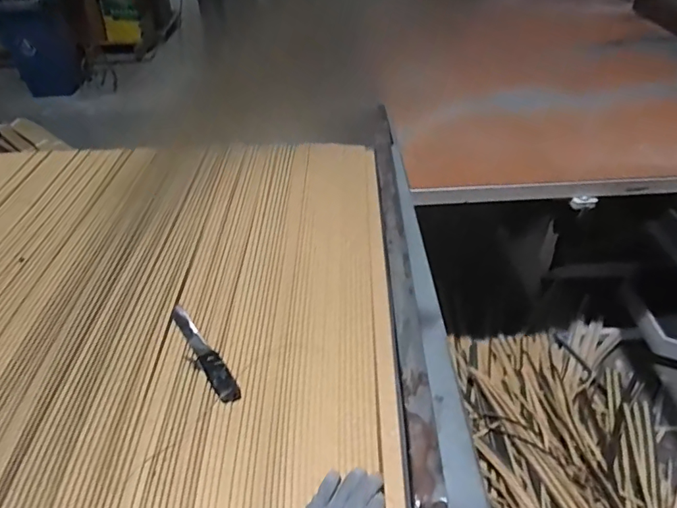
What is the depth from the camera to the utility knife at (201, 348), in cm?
70.9
